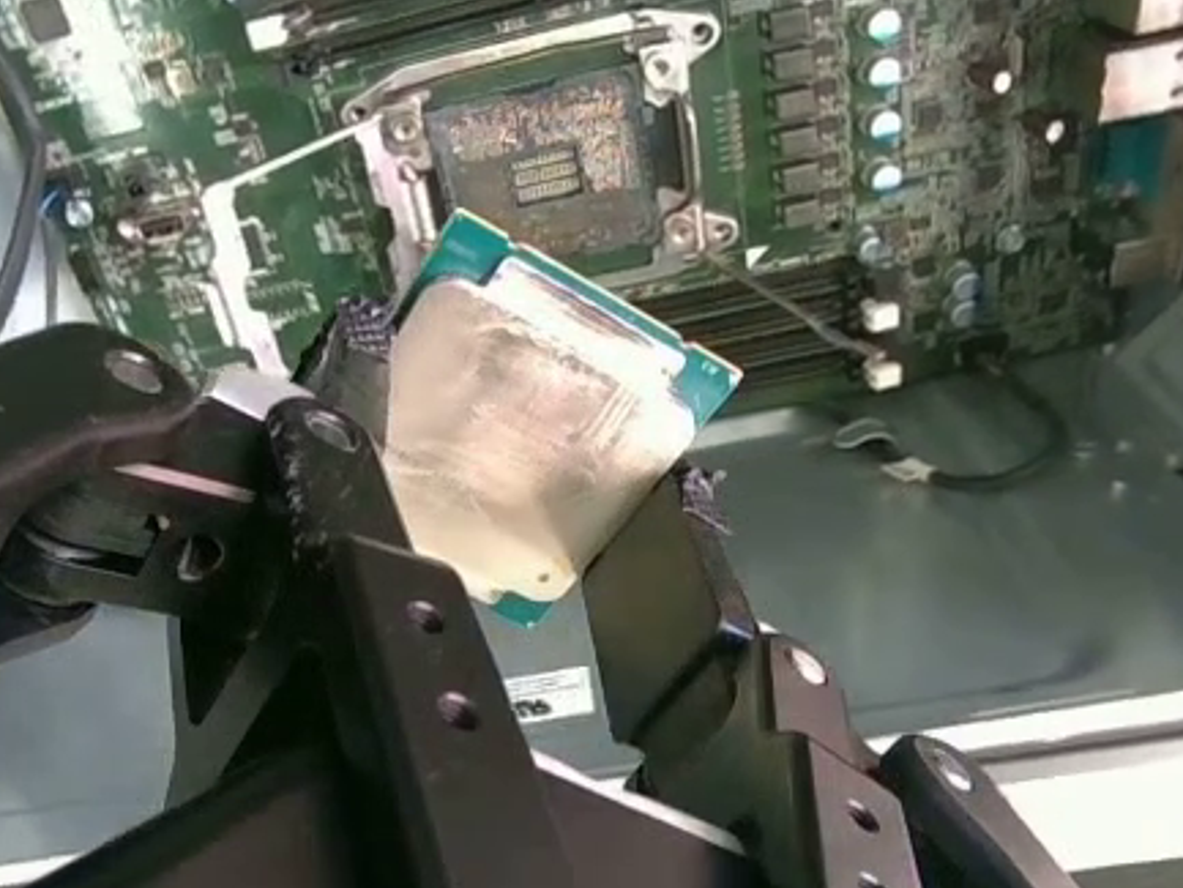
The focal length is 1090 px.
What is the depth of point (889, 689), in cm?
24.8
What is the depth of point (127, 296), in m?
0.33
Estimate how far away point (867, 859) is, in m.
0.09
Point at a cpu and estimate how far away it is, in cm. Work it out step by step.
Position in the image: (536, 435)
Edge pixels: (388, 354), (637, 501)
Apparent span = √((637 − 388)² + (501 − 354)²) = 289 px
Actual span ≈ 4.1 cm
Depth = focal length × actual span ÷ apparent span = 1090 × 4.1 ÷ 289 = 15.5 cm
